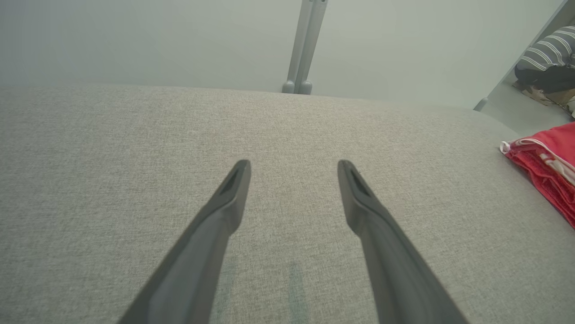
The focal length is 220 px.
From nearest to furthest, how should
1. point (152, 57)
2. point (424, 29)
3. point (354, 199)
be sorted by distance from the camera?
point (354, 199), point (152, 57), point (424, 29)

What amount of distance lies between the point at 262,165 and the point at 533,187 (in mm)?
401

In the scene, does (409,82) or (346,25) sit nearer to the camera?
(346,25)

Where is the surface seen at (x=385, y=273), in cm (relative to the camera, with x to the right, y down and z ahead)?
(2.9, 3.5, 6.5)

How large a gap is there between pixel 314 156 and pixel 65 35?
0.586 metres

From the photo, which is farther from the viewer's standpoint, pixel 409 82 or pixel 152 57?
pixel 409 82

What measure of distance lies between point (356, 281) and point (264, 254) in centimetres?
7.1

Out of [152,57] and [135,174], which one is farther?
[152,57]

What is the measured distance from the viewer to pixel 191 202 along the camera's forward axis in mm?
177

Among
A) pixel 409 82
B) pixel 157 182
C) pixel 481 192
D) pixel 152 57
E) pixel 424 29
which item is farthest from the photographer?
pixel 409 82

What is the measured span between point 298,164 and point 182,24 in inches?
18.64

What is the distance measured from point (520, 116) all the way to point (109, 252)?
2606 millimetres

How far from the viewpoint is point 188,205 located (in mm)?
175

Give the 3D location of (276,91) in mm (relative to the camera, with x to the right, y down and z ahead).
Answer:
(-37, -199, 687)

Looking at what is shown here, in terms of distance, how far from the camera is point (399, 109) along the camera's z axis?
391 mm

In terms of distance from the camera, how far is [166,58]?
0.534m

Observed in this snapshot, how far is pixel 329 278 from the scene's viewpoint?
15.8 cm

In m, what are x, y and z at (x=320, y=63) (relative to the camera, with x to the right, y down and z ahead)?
(0.098, -0.277, 0.665)

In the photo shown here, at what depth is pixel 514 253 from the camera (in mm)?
213

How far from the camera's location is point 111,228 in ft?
0.494

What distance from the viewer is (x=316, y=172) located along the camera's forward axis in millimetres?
228

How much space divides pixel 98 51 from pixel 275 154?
534mm

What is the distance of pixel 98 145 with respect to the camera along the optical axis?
0.654ft
